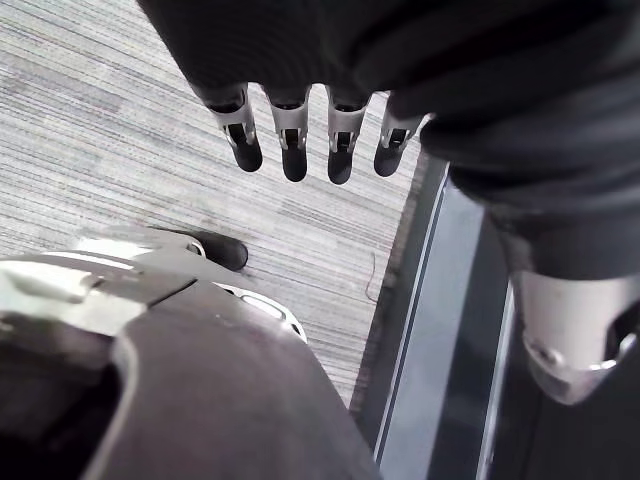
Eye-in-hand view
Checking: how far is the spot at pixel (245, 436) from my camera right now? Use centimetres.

7.7

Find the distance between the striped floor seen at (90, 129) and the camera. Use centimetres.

51.4

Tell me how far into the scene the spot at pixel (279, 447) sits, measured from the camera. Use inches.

3.1

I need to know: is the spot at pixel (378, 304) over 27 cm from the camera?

Yes

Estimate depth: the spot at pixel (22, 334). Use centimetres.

9.9

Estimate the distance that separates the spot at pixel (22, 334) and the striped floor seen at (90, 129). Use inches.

22.2

